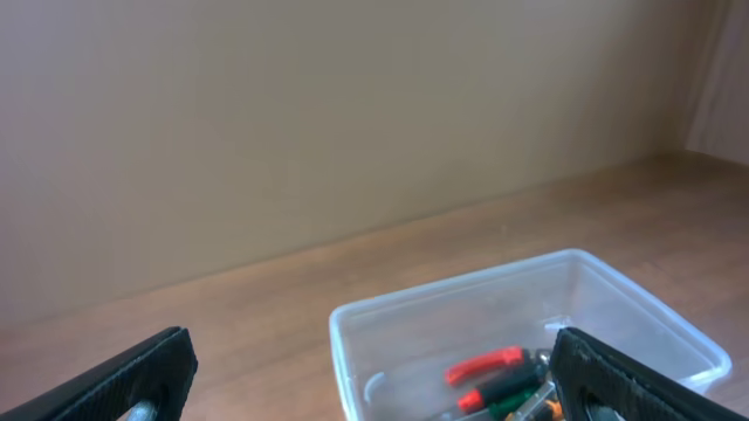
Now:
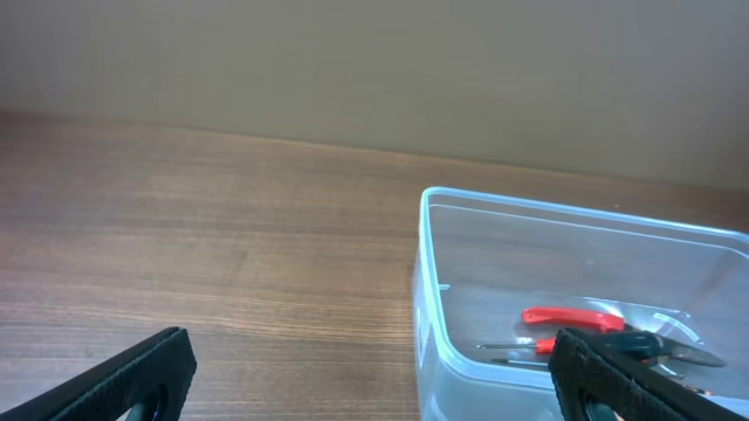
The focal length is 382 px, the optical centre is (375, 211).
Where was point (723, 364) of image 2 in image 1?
hidden
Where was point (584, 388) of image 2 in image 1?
on the gripper
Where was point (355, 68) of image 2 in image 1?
[249, 198]
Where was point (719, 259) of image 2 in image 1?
[568, 272]
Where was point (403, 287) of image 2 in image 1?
hidden
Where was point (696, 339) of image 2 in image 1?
hidden
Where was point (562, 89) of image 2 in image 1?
[426, 152]
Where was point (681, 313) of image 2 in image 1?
[563, 317]
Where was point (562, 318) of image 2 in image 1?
[474, 367]
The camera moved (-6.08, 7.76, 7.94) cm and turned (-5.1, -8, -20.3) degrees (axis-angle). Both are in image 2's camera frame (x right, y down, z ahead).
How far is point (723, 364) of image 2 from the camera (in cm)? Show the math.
Match in image 1: hidden, so can't triangulate
Depth ≈ 34.1 cm
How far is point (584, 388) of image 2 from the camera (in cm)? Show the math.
Match in image 1: it moves with the camera, so can't triangulate
Depth ≈ 8.2 cm
